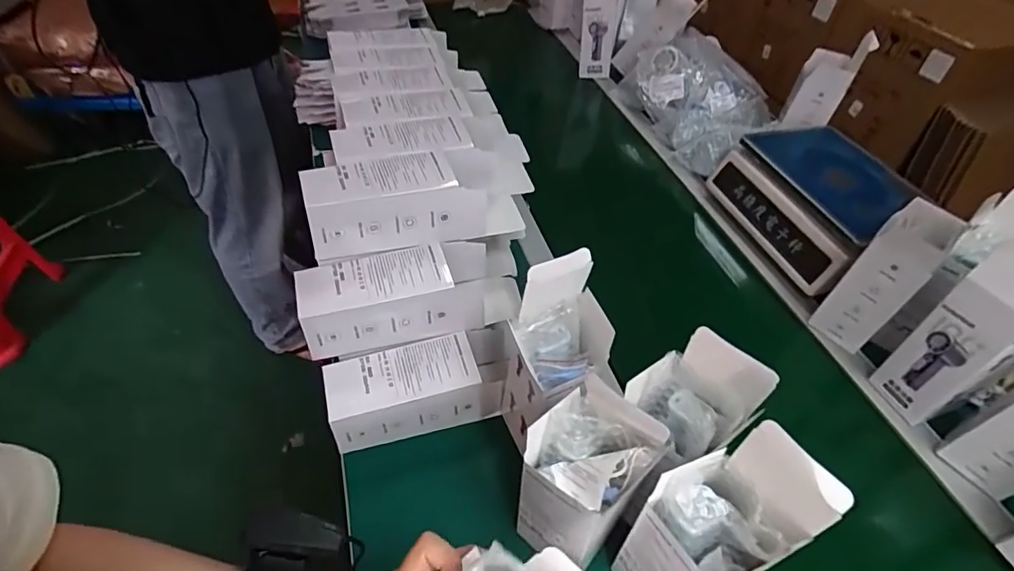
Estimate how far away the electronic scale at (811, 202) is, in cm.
82.3
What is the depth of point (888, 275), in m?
0.63
